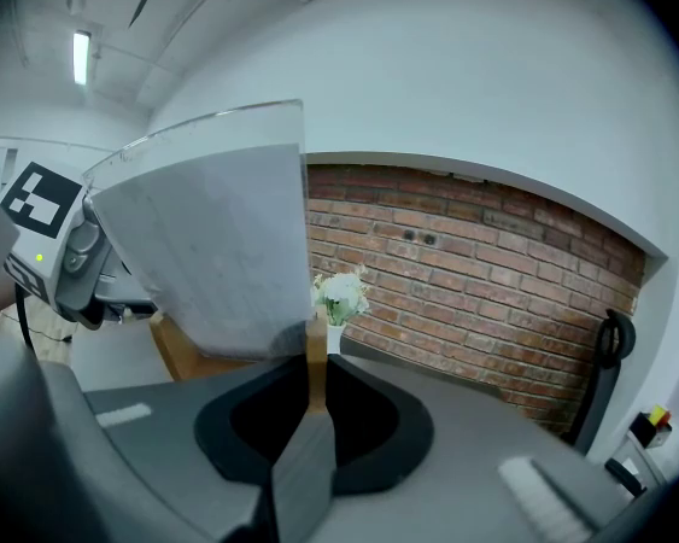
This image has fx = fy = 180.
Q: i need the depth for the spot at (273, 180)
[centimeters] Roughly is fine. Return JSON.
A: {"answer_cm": 6}
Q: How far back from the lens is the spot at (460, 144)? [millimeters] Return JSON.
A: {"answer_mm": 406}
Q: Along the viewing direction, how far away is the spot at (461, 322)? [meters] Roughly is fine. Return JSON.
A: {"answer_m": 0.57}
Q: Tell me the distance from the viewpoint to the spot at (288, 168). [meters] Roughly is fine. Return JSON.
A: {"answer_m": 0.06}
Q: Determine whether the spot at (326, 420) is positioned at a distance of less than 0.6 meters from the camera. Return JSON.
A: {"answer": true}
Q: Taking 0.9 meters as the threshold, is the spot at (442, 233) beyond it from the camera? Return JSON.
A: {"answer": false}
